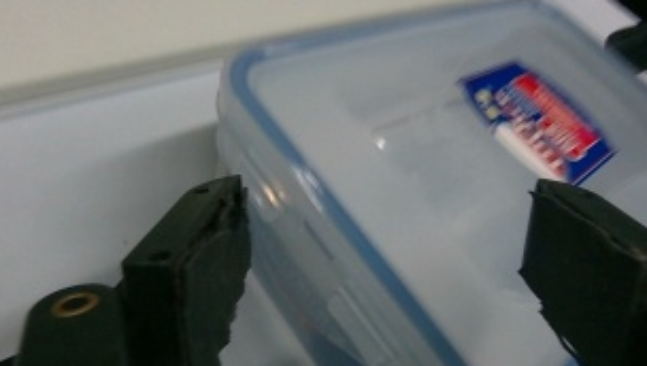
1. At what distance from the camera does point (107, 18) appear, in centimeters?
about 20.3 cm
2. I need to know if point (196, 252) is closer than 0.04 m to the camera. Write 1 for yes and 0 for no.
0
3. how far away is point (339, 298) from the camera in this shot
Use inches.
about 4.7 in
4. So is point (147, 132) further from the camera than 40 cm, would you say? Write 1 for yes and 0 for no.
0
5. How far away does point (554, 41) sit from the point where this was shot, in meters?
about 0.228 m
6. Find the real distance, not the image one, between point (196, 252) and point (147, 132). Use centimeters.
about 13.1 cm
